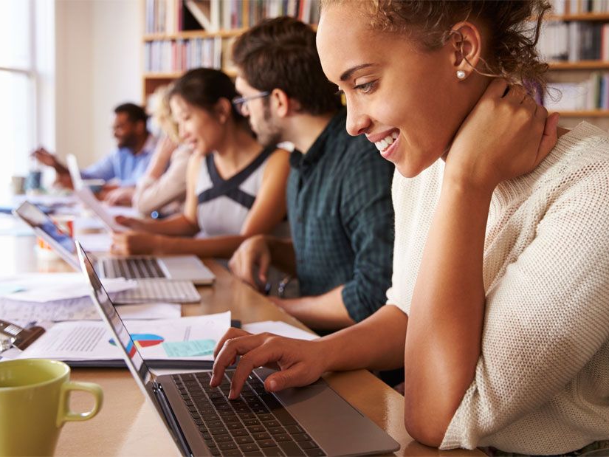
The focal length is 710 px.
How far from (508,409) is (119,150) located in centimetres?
461

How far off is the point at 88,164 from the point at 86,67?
79cm

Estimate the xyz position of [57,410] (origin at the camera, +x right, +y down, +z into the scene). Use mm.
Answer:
(-210, 154, 618)

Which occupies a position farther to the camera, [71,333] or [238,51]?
[238,51]

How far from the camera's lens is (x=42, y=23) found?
5556 mm

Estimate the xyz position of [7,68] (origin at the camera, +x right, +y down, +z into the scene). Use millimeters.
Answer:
(-2167, -1172, 5337)

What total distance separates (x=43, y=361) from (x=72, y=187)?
410 cm

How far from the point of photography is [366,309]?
152 cm

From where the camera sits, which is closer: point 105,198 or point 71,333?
point 71,333

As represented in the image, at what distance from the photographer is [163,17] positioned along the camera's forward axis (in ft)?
16.6

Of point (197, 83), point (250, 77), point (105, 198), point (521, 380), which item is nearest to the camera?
point (521, 380)

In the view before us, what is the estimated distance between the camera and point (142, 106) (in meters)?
4.96

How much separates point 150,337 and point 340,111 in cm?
103

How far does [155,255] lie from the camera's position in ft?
6.54

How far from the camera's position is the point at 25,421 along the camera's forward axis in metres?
0.60

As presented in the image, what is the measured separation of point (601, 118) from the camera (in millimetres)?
4112

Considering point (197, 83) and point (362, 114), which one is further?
point (197, 83)

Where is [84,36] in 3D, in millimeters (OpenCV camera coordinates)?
(-1779, -1555, 5882)

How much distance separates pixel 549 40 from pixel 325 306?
2994 millimetres

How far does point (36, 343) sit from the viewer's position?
1057 mm

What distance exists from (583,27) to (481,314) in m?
3.65

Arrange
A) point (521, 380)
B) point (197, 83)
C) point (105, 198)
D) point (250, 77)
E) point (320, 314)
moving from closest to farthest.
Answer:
point (521, 380) → point (320, 314) → point (250, 77) → point (197, 83) → point (105, 198)

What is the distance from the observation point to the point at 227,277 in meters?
1.72
